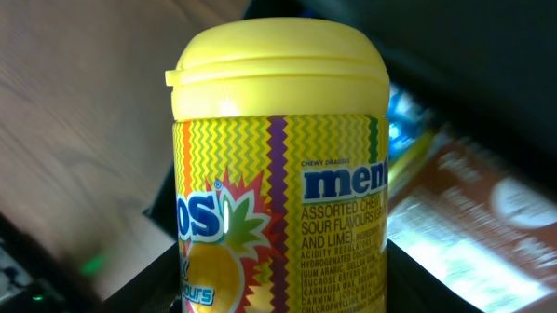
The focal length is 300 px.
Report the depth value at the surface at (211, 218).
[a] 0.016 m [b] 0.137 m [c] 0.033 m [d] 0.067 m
[d]
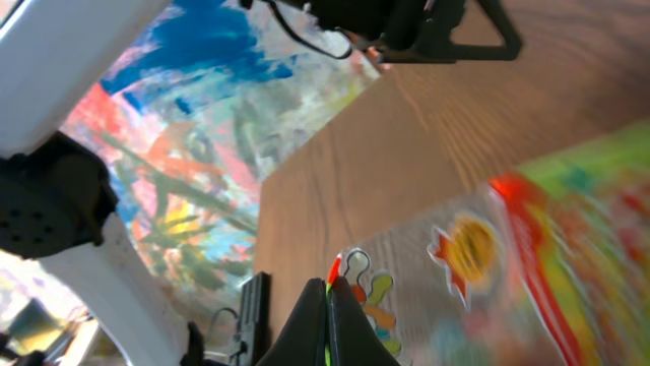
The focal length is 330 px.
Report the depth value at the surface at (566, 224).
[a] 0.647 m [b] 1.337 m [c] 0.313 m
[c]
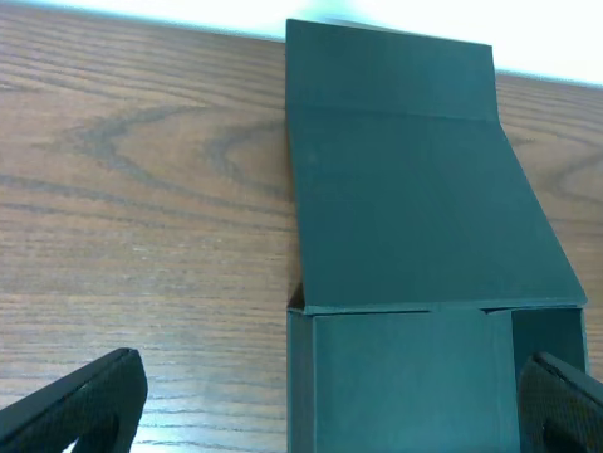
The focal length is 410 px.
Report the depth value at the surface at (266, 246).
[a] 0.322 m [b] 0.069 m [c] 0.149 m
[a]
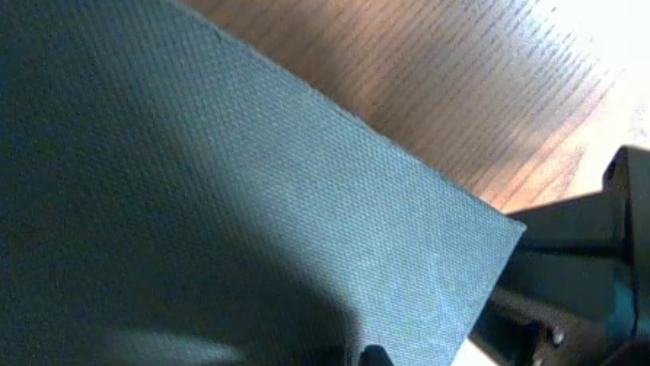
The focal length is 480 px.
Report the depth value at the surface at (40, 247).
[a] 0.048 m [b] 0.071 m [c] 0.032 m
[b]
